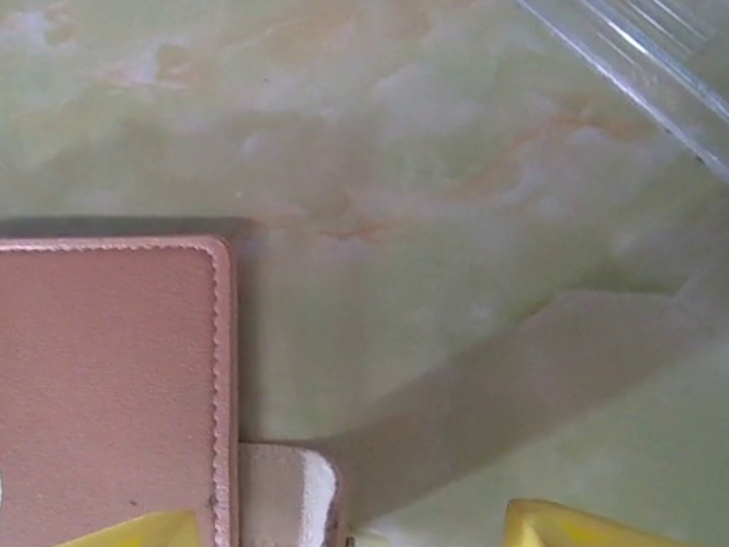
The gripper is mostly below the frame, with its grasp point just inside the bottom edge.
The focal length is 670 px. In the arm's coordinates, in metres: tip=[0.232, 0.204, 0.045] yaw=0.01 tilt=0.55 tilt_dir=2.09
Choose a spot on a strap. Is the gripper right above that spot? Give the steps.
Strap: at (293, 492)
Where the gripper would land: (402, 474)
Offset right in the image ≈ -0.021 m
Offset up in the image ≈ -0.004 m
Image right, in the arm's axes = (cos(yaw), sin(yaw)) = (cos(0.01), sin(0.01)) = (1.000, 0.010)
Image up, in the arm's axes = (-sin(yaw), cos(yaw)) = (-0.010, 1.000)
Move = offset right × image right + offset up × image up = -0.021 × (1.000, 0.010) + (-0.004) × (-0.010, 1.000) = (-0.021, -0.004) m
Goal = tip + move = (0.232, 0.204) + (-0.021, -0.004) = (0.211, 0.200) m
Distance to move = √((-0.021)² + (-0.004)²) = 0.021 m
Lined up (within 0.02 m)? 0.021 ≥ 0.02, so no
